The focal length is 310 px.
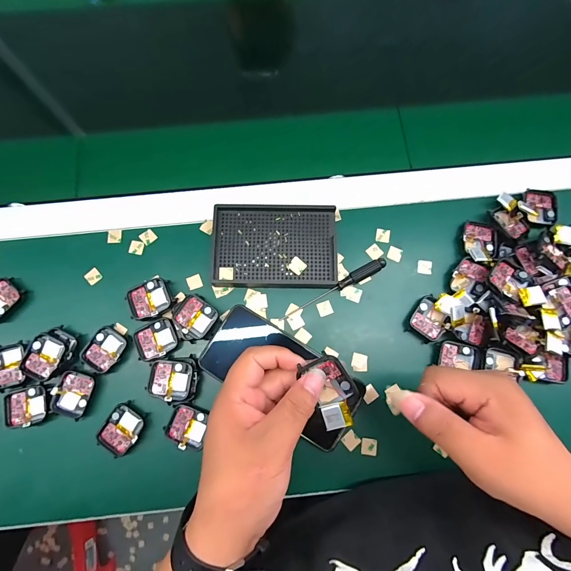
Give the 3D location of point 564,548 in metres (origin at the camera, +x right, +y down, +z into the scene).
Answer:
(0.188, 0.177, 0.212)

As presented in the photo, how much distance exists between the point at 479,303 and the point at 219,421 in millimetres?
292

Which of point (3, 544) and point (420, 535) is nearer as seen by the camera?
point (420, 535)

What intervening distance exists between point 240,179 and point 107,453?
15.82 inches

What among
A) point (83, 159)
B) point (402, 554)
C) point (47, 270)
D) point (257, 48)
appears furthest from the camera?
point (257, 48)

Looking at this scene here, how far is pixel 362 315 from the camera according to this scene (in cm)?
35.0

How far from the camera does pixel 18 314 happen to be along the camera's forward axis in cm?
35.1

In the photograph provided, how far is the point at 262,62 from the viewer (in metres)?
0.843

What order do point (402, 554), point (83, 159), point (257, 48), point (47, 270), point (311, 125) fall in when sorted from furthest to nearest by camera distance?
point (257, 48) → point (311, 125) → point (83, 159) → point (47, 270) → point (402, 554)

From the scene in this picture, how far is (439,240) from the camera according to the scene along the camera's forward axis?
0.370m

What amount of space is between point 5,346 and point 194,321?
20.6 centimetres

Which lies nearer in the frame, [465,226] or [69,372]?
[69,372]

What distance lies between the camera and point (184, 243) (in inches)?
14.35

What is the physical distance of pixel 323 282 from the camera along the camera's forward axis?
34.3 cm

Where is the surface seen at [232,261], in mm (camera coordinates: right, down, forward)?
(-58, -26, 347)

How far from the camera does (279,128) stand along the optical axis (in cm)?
47.4

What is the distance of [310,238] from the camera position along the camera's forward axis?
1.158 ft

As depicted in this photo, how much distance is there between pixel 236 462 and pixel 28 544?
119.3 centimetres

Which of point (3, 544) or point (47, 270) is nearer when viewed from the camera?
point (47, 270)

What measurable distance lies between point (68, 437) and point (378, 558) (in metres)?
0.304

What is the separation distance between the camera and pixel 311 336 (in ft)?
1.126

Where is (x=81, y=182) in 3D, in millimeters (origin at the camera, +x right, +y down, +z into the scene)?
(-255, -129, 392)

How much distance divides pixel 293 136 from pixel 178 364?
1.195ft
